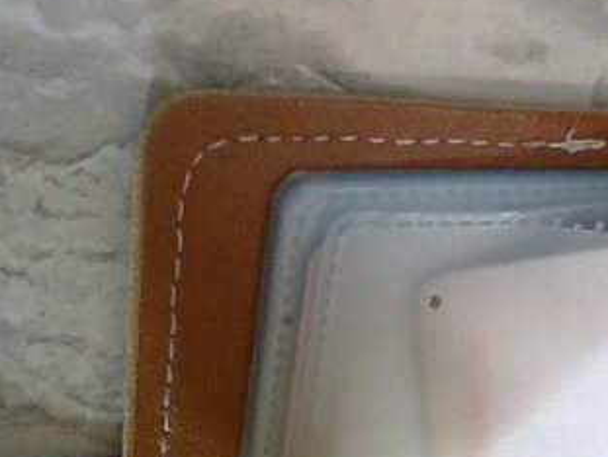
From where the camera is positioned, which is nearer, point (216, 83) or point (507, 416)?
point (216, 83)

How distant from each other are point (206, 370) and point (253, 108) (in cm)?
2.7

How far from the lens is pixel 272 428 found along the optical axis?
8.1cm

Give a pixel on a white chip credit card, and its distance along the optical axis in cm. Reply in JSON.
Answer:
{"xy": [589, 424], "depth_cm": 9.4}

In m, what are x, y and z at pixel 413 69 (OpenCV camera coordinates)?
(0.011, -0.015, 0.075)

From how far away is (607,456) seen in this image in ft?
0.320

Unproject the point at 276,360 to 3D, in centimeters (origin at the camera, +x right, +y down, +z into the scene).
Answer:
(-0.3, 1.3, 7.7)

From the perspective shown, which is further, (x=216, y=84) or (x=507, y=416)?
(x=507, y=416)

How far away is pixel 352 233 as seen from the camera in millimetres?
74

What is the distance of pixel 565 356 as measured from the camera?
8.8 centimetres

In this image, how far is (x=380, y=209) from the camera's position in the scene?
0.074 meters

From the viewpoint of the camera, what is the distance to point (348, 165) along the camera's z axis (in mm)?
74

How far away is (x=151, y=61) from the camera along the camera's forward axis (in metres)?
0.066

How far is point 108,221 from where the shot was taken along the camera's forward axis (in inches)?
2.80

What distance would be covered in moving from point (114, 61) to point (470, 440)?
0.190ft

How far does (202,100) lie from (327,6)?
1.4 cm
